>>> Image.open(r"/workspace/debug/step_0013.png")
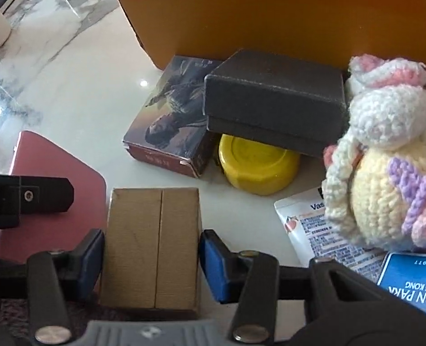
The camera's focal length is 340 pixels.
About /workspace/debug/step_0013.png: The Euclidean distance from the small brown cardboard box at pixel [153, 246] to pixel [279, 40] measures 168 millimetres.
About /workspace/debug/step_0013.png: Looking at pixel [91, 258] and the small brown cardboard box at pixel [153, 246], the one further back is the small brown cardboard box at pixel [153, 246].
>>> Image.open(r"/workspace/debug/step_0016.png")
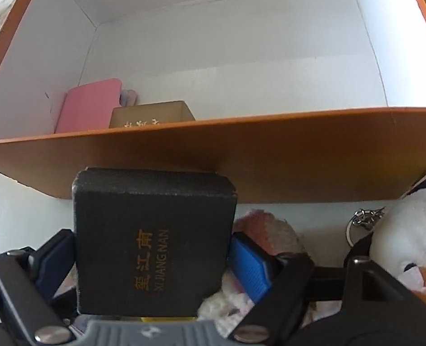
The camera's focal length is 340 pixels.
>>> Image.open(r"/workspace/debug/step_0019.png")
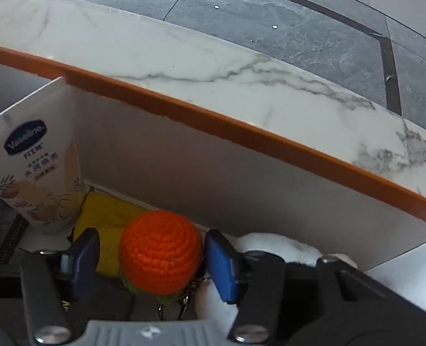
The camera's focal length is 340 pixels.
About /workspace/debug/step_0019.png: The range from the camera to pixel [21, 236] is 187 millimetres.
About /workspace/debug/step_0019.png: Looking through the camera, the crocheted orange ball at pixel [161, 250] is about 149 millimetres away.
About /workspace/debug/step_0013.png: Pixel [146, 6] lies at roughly 222 millimetres from the camera.
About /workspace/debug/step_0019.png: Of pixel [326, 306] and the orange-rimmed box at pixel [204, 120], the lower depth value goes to pixel [326, 306].
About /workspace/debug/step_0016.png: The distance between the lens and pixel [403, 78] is 188 millimetres.
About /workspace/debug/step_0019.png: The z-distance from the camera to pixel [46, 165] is 150 millimetres.
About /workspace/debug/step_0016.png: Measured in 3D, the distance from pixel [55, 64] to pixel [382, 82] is 295 millimetres.
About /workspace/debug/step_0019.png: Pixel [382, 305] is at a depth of 66 millimetres.
